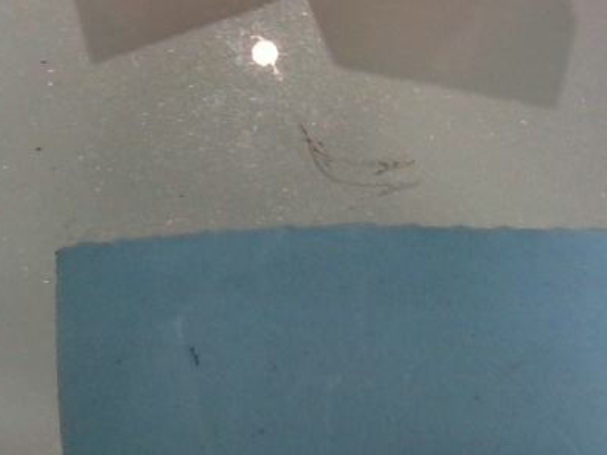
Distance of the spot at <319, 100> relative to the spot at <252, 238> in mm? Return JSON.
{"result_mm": 121}
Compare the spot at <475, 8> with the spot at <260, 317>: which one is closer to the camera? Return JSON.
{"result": "spot at <260, 317>"}
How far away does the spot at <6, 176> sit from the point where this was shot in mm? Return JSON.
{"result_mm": 180}
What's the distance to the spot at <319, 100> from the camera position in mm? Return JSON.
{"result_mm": 175}
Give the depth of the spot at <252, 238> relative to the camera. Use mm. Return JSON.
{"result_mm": 61}
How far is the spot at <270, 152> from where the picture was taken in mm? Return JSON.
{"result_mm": 174}
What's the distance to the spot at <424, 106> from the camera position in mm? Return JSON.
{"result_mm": 172}
